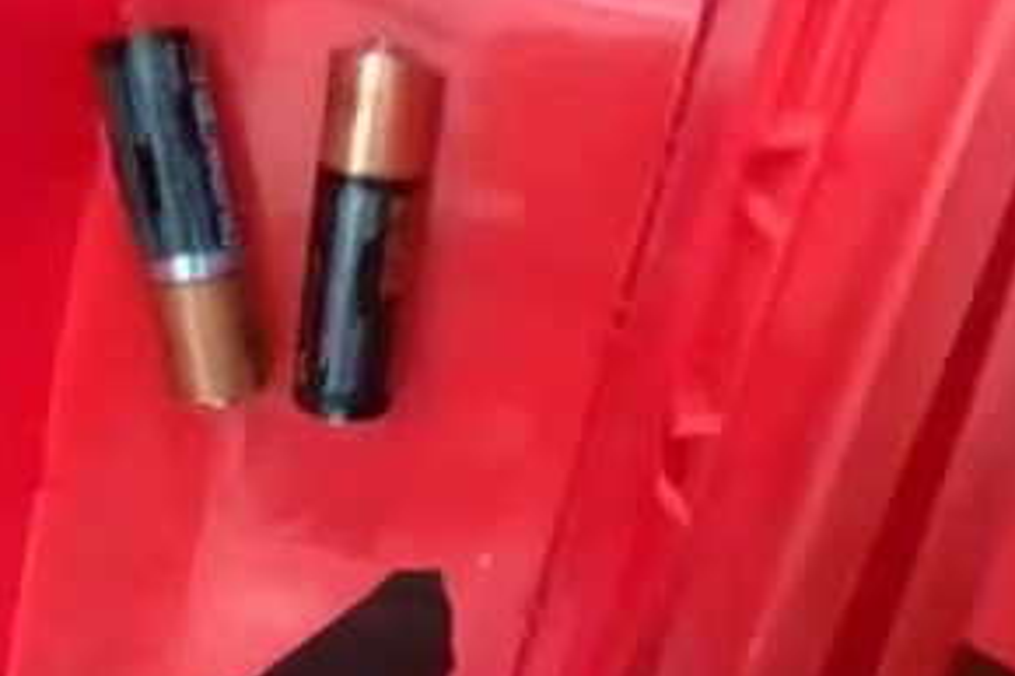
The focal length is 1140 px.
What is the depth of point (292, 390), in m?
0.155
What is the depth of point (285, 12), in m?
0.150
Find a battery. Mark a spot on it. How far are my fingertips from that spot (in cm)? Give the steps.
Where the fingertips would meet: at (631, 614), depth ≈ 10.9 cm
Battery: at (379, 99), depth ≈ 13.7 cm
Ahead = object depth - fingertip depth = 13.7 - 10.9 = 2.8 cm
Right of the fingertips ≈ -2.8 cm
Down from the fingertips ≈ -5.7 cm
Straight-line distance = √(ahead² + right² + down²) = √(2.8² + (-2.8)² + (-5.7)²) = 6.9 cm
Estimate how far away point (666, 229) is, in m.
0.153
